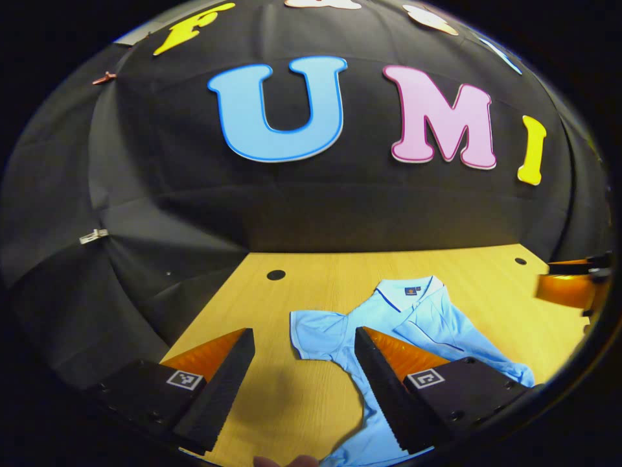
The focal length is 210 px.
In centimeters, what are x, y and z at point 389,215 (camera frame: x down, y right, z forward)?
(-5.7, 22.0, 55.4)

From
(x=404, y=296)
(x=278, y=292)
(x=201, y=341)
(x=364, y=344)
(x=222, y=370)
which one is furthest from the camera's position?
(x=278, y=292)

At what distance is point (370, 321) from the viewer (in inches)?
14.68

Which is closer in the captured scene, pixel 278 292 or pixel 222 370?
pixel 222 370

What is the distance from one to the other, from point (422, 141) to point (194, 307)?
0.935 metres

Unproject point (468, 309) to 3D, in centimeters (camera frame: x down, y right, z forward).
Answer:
(18.9, 35.6, 33.7)

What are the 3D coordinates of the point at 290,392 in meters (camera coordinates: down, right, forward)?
(0.270, -0.028, 0.222)

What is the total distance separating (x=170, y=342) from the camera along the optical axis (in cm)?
52.1

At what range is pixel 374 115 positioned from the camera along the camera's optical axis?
0.405 m

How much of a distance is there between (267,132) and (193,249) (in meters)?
0.487

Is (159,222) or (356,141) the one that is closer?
(356,141)

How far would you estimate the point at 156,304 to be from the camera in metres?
0.519

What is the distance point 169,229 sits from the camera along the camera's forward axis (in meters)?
0.565

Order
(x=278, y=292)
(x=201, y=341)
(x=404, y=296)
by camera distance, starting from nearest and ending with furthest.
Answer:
(x=201, y=341) < (x=404, y=296) < (x=278, y=292)

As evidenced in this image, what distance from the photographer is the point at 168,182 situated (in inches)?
20.20

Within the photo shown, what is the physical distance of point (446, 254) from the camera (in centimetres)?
58.1

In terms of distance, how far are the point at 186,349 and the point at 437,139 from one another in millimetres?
785

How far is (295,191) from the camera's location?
537mm

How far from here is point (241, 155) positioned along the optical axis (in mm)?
477

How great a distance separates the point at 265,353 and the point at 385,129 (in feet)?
1.961

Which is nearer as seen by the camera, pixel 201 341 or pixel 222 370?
pixel 222 370

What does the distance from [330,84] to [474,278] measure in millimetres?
679

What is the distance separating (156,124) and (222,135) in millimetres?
252
